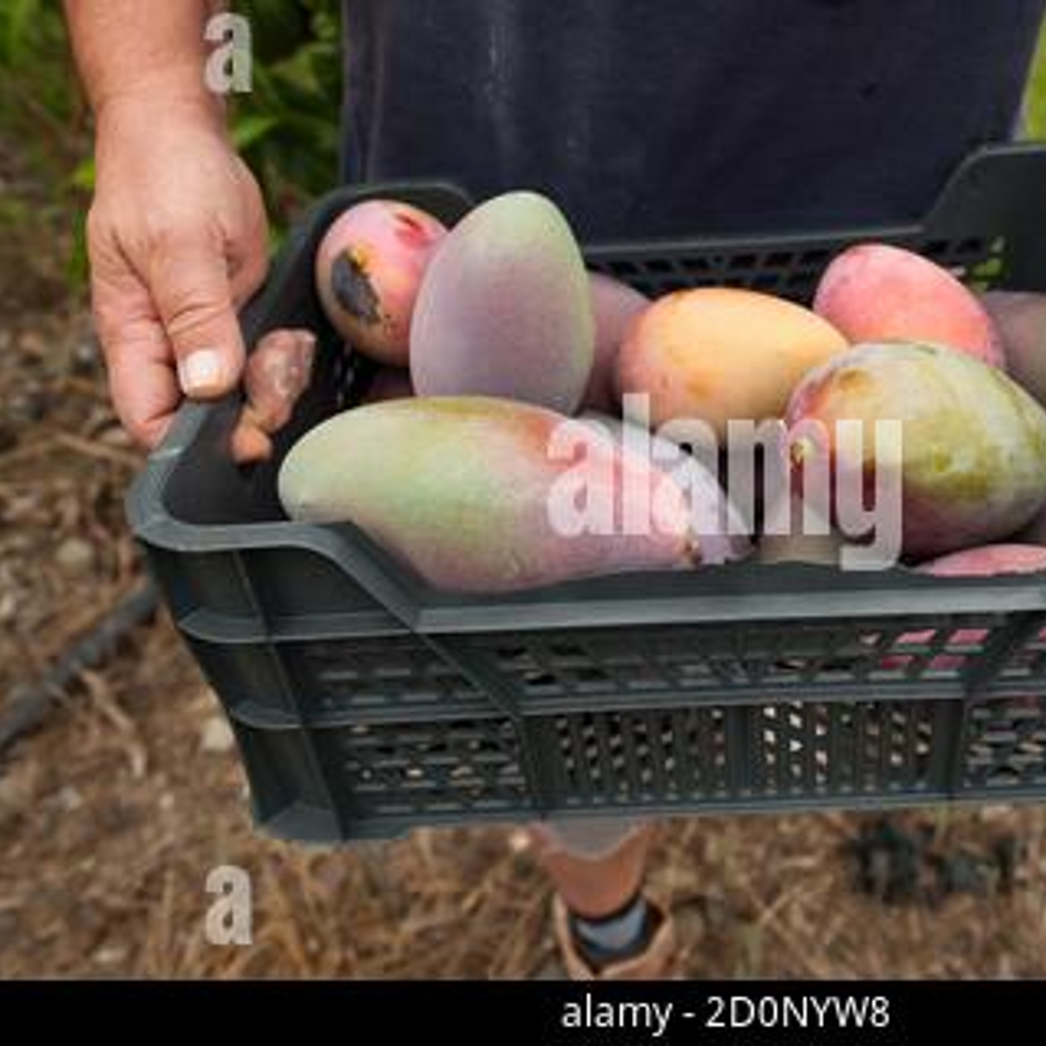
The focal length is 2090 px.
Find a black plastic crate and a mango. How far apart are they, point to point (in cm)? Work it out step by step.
Black plastic crate: at (768, 637), depth ≈ 81.6 cm
Mango: at (486, 493), depth ≈ 83.2 cm
Offset in the image plane ≈ 12.5 cm
Depth offset = 83.2 - 81.6 = 1.6 cm
Total distance = √(offset in the image plane² + depth offset²) = √(12.5² + 1.6²) = 12.6 cm
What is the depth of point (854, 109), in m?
1.09
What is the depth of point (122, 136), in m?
0.98
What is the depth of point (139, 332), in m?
0.94
